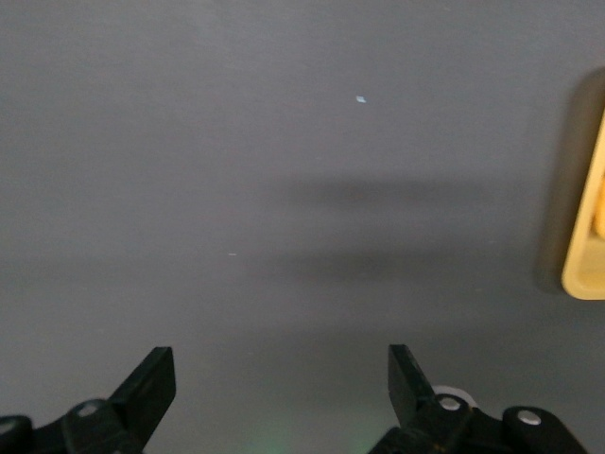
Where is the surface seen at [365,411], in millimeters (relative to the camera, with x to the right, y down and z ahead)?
(85, 256, 516)

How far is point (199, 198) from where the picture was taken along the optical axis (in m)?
0.408

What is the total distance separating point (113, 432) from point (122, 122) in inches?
14.16

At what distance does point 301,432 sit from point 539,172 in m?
0.462

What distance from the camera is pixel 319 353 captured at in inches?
18.95

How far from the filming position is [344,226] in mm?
421

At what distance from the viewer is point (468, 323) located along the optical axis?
0.468 m

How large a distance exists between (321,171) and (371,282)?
5.88 inches

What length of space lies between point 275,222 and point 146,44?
220 mm

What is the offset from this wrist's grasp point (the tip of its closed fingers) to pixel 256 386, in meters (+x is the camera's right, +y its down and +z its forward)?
(-0.056, 0.150, 0.335)

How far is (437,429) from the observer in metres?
0.094

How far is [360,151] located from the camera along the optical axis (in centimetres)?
39.2

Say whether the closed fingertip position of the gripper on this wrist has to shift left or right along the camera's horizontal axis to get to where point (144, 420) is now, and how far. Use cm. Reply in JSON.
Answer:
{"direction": "left", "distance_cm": 4.4}

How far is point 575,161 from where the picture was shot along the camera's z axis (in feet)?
1.304

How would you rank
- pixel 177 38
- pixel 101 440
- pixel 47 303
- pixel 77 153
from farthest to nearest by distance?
pixel 47 303, pixel 77 153, pixel 177 38, pixel 101 440

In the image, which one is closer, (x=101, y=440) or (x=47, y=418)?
(x=101, y=440)

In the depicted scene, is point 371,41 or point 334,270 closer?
point 371,41

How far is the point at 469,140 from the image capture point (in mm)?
389

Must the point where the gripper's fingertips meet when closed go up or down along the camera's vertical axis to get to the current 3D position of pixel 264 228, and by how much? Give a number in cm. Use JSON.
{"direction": "up", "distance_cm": 6.5}

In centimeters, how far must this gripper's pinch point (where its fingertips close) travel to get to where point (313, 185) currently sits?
26.6

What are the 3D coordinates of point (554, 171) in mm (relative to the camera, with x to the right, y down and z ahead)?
(275, -66, 401)

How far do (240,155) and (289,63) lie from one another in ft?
0.345

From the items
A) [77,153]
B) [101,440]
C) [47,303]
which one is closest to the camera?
[101,440]

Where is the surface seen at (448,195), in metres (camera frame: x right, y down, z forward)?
(0.160, -0.040, 0.410)

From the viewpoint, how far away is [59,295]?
448 mm

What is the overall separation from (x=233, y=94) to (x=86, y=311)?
32.5cm

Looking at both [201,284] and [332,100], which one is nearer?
[332,100]
